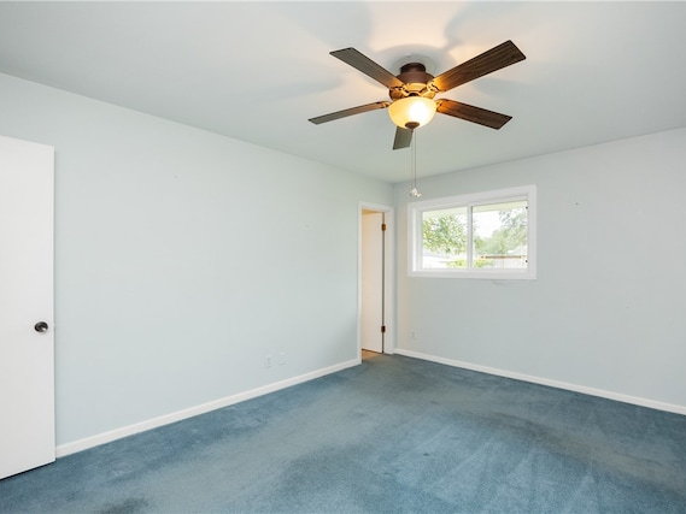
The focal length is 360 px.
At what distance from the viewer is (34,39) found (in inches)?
78.4

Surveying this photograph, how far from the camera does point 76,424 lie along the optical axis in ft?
8.42

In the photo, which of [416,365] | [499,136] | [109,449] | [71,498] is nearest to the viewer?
[71,498]

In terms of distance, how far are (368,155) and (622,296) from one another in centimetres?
287

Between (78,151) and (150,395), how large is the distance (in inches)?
75.3

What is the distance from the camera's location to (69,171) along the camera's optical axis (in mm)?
2573

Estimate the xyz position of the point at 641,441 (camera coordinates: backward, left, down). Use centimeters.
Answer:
(-258, -222, 137)

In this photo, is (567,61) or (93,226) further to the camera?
(93,226)

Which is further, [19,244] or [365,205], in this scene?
[365,205]

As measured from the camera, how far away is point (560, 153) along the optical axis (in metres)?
3.69

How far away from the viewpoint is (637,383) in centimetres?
323

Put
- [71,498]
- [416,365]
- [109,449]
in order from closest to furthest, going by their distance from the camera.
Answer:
[71,498], [109,449], [416,365]

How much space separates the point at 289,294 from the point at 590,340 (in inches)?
123

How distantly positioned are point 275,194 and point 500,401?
3043 millimetres

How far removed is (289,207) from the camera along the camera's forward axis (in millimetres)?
3910

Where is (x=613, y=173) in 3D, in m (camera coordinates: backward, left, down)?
(-3.37, -2.62, -0.81)

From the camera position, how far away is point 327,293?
432cm

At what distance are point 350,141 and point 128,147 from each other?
6.09 ft

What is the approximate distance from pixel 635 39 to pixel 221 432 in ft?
12.1

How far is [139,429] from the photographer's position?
283 centimetres

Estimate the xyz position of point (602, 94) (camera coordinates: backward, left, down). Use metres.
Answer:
(-2.44, -1.82, -1.14)

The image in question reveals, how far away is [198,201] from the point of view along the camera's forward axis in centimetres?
319

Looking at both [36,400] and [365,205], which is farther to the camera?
[365,205]
